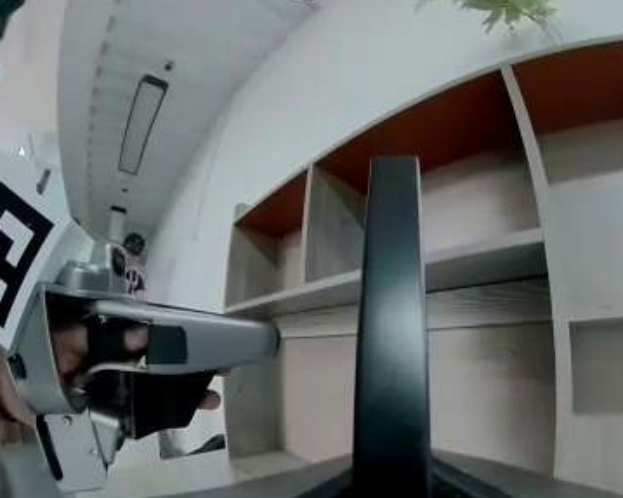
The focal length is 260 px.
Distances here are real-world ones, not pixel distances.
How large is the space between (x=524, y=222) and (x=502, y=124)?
0.146 metres

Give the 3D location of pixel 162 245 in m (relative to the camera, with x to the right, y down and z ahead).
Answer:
(-1.664, -0.091, 2.992)

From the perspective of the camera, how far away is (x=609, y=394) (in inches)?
5.00

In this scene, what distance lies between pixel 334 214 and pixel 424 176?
0.171m

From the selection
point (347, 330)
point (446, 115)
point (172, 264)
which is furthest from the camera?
point (172, 264)

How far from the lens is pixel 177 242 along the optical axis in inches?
84.90

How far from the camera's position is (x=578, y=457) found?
0.124 m

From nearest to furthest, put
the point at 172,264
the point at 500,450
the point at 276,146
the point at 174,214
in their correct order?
the point at 500,450, the point at 276,146, the point at 172,264, the point at 174,214

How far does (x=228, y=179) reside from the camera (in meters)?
1.382

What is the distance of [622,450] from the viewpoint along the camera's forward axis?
8.9 centimetres

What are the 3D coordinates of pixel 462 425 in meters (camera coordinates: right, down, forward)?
(0.186, 0.229, 0.248)

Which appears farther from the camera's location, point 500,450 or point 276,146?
point 276,146

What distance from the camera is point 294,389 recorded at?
1.795 ft

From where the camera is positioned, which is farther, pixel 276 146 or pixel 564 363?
pixel 276 146

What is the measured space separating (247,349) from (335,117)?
72.2cm

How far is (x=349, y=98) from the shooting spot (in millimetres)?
712

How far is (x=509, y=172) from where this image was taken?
31.3 centimetres

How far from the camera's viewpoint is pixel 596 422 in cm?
12.7

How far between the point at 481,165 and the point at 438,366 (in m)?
0.319

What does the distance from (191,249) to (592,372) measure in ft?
6.012

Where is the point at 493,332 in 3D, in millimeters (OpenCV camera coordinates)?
(223, 97, 258)

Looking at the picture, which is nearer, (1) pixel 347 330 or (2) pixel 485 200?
(2) pixel 485 200

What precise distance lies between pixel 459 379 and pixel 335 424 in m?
0.269
